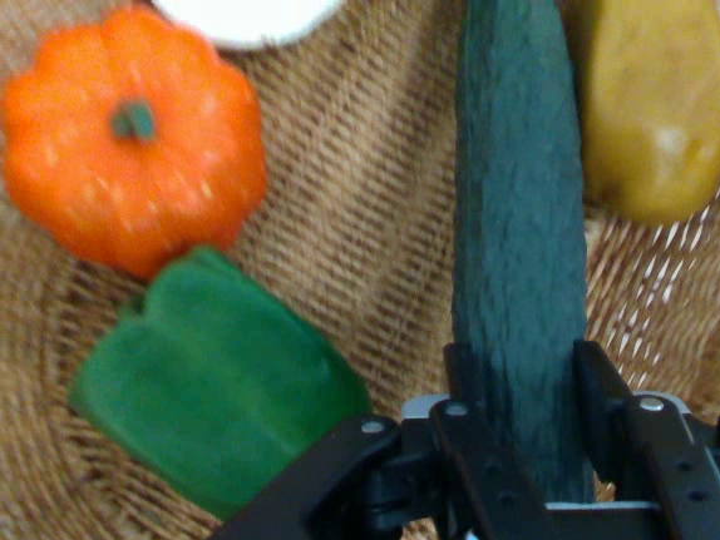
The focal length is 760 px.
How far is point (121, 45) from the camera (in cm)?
23.5
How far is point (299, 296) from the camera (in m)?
0.28
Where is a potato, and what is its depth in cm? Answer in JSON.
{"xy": [654, 107], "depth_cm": 24.5}
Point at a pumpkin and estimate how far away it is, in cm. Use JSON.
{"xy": [132, 139], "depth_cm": 22.9}
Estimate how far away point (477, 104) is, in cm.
21.2
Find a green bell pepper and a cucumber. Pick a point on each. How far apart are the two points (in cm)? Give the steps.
Green bell pepper: at (215, 387), depth: about 21.4 cm
Cucumber: at (519, 239), depth: about 19.5 cm
Difference in the image plane: about 9.2 cm
Depth difference = 21.4 - 19.5 = 1.9 cm
Total distance = sqrt(difference in the image plane^2 + depth difference^2) = sqrt(9.2^2 + 1.9^2) = 9.4 cm
